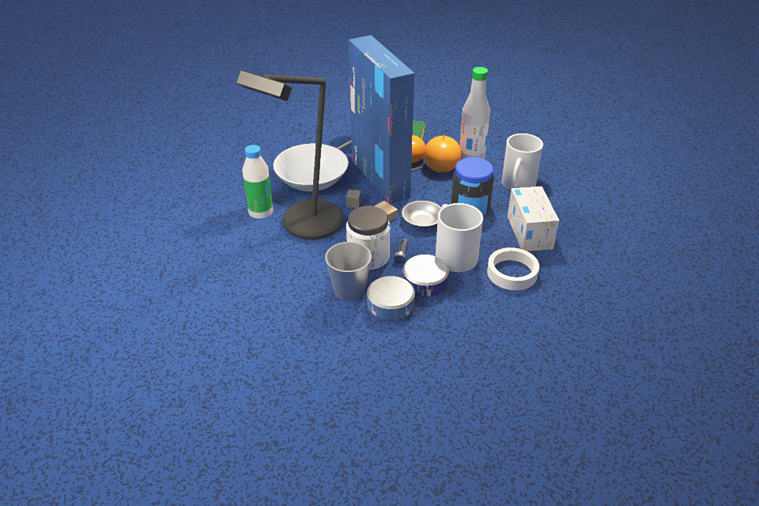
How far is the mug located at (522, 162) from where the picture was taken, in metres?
around 1.51 m
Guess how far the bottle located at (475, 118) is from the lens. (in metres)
around 1.54 m
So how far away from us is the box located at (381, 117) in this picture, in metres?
around 1.43 m
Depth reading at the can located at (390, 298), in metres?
around 1.26 m
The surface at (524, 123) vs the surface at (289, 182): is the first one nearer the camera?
no
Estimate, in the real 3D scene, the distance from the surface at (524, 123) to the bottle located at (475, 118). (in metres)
around 0.29 m
